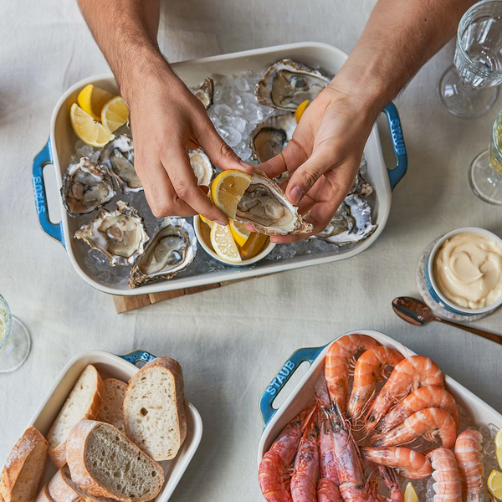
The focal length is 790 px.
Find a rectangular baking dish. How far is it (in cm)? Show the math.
Pixel: (193, 78)
Edge pixels: (35, 188), (402, 140)
Span in pixels = sqrt((402 - 35)^2 + (188 - 140)^2) = 370 px
Real span: about 39.9 cm
Distance = focal length * real span / span in pixels = 790 * 39.9 / 370 = 85.2 cm
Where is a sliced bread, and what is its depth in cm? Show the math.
Pixel: (156, 408)
Edge pixels: (156, 459), (157, 357)
Span in pixels = sqrt((157 - 156)^2 + (459 - 357)^2) = 102 px
Real span: about 10.6 cm
Distance = focal length * real span / span in pixels = 790 * 10.6 / 102 = 82.1 cm
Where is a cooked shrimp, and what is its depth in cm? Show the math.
Pixel: (282, 460)
Edge pixels: (267, 500), (309, 407)
Span in pixels = sqrt((309 - 267)^2 + (500 - 407)^2) = 102 px
Real span: about 10.5 cm
Distance = focal length * real span / span in pixels = 790 * 10.5 / 102 = 81.3 cm
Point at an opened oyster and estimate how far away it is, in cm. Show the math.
Pixel: (116, 234)
Edge pixels: (80, 227), (147, 240)
Span in pixels = sqrt((147 - 80)^2 + (240 - 227)^2) = 68 px
Real span: about 7.5 cm
Distance = focal length * real span / span in pixels = 790 * 7.5 / 68 = 87.1 cm
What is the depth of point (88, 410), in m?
0.818
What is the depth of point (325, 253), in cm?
83.9
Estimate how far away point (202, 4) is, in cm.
94.0
